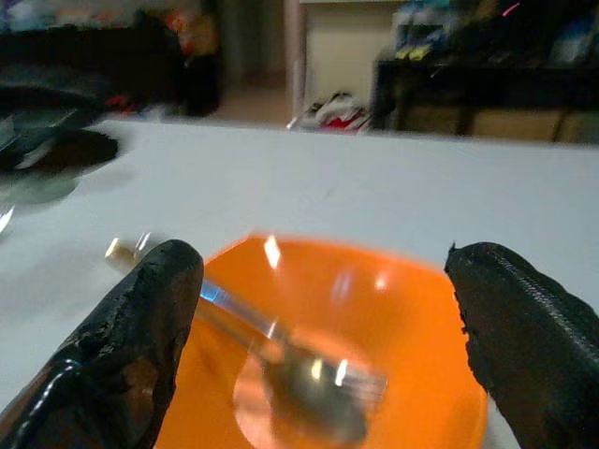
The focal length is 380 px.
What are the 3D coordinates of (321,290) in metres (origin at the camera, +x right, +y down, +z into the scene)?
(0.016, 0.050, 0.273)

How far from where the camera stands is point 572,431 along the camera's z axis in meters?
0.062

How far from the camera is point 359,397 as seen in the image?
225 millimetres

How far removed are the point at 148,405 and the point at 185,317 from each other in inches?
0.93

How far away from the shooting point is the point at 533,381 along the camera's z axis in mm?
69

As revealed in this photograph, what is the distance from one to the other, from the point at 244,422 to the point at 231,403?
0.58 inches

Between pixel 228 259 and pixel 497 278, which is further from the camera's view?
pixel 228 259

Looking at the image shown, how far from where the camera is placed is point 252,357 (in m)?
0.257

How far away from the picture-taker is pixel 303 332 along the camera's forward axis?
26.6cm

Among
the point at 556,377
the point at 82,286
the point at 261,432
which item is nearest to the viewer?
the point at 556,377

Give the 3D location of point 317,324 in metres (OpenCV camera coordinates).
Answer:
(0.013, 0.072, 0.267)

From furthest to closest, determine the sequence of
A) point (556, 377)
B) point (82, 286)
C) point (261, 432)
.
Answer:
point (82, 286) > point (261, 432) > point (556, 377)

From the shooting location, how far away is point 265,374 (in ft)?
0.809

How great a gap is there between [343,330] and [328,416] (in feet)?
0.187

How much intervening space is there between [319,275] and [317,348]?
51 mm

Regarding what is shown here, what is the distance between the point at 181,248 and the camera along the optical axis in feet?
0.308

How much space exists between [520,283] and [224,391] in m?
0.206

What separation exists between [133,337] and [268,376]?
0.198 m

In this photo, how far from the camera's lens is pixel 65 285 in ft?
1.107

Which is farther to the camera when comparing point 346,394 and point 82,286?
point 82,286

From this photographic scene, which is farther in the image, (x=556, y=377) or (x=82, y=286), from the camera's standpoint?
(x=82, y=286)

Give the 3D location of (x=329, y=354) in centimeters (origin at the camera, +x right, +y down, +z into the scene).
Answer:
(2.0, 8.8, 24.9)

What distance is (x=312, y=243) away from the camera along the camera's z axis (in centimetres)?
28.2
